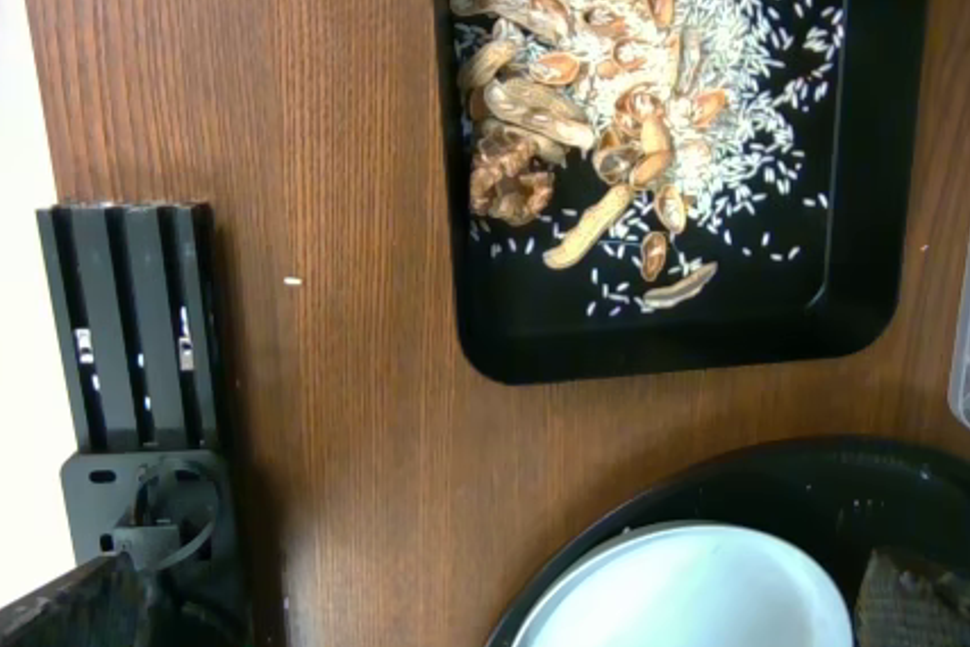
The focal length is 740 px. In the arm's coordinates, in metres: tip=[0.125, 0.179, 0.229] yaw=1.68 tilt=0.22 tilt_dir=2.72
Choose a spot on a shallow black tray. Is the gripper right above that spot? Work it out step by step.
Shallow black tray: at (775, 314)
Where the gripper would land: (443, 264)
Gap right in the picture ~ 0.154 m
Gap up in the picture ~ -0.025 m
Picture right, in the arm's axes = (cos(yaw), sin(yaw)) = (cos(1.68), sin(1.68)) = (-0.109, 0.994)
Picture up, in the arm's axes = (-sin(yaw), cos(yaw)) = (-0.994, -0.109)
Move = gap right * picture right + gap up * picture up = 0.154 * (-0.109, 0.994) + (-0.025) * (-0.994, -0.109) = (0.008, 0.156) m
New position = tip + move = (0.125, 0.179) + (0.008, 0.156) = (0.133, 0.335) m
Length of the move = sqrt(0.008**2 + 0.156**2) = 0.156 m
Lined up (within 0.02 m)? 0.156 >= 0.02, so no
